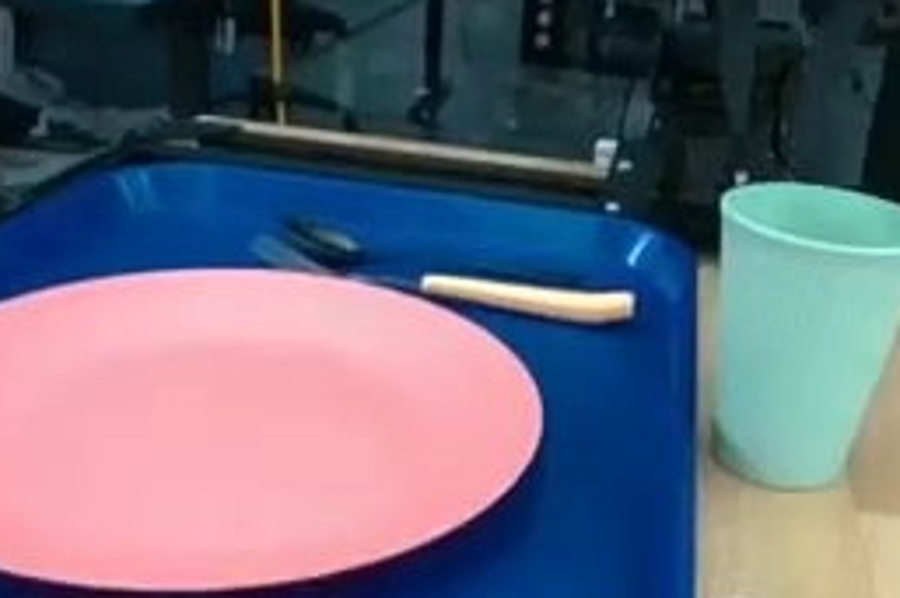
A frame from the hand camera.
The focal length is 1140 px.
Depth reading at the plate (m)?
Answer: 0.452 m
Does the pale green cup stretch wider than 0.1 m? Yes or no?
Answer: No
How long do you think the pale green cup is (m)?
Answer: 0.125 m
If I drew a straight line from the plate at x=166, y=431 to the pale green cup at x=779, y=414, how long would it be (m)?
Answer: 0.246 m
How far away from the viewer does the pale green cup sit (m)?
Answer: 0.460 m
